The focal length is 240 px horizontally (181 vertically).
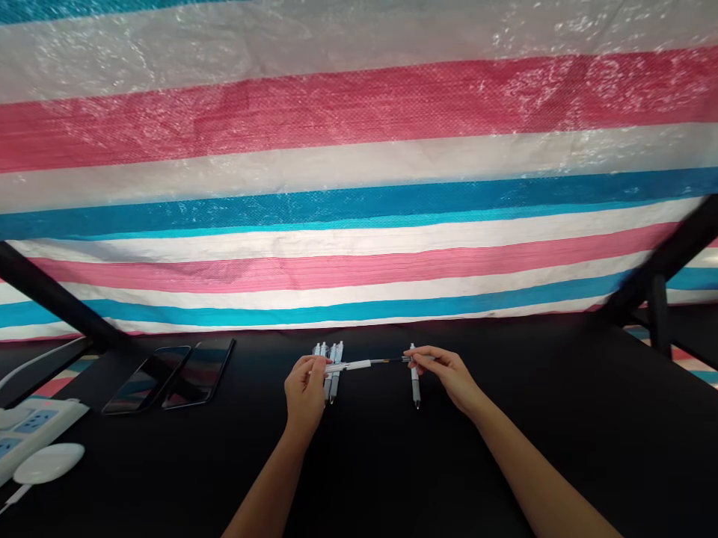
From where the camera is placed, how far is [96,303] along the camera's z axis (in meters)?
0.499

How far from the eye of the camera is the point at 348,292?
39.9 cm

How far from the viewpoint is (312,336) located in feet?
1.739

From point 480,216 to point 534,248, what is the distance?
131 millimetres

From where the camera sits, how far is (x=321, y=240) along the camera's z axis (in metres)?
0.343

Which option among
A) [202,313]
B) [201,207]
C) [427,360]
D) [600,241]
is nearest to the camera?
[201,207]

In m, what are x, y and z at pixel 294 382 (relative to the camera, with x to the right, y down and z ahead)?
(-0.087, 0.204, 0.320)

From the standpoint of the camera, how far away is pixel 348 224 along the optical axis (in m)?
0.322

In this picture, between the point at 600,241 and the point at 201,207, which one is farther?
the point at 600,241

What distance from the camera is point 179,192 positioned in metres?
0.293

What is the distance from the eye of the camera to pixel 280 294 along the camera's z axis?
0.399 metres

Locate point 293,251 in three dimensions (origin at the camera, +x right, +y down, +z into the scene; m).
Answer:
(-0.100, -0.036, 0.361)

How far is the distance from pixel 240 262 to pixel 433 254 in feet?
0.995

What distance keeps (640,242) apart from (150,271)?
0.830 metres

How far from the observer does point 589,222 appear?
349 millimetres

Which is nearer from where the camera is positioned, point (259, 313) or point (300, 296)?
point (300, 296)

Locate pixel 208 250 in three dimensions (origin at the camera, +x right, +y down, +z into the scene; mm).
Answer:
(-236, -39, 374)

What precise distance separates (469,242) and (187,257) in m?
0.442

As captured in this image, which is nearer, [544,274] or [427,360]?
[427,360]

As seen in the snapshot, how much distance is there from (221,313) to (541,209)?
573 mm

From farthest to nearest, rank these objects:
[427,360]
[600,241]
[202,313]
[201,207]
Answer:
[202,313], [600,241], [427,360], [201,207]

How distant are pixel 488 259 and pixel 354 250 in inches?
8.56

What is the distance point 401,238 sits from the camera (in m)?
0.338
